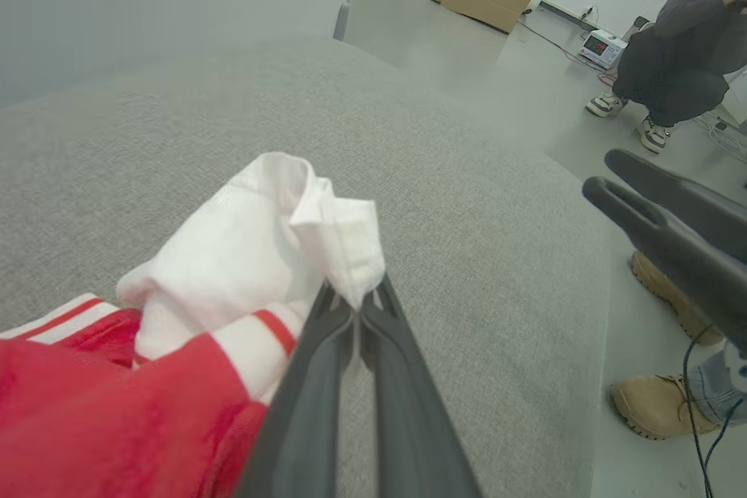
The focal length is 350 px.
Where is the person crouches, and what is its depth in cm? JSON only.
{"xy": [681, 65], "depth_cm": 146.1}
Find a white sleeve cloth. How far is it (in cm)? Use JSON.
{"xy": [259, 242], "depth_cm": 13.1}
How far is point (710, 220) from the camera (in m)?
0.154
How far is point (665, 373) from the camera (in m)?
0.725
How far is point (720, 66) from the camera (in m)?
1.360
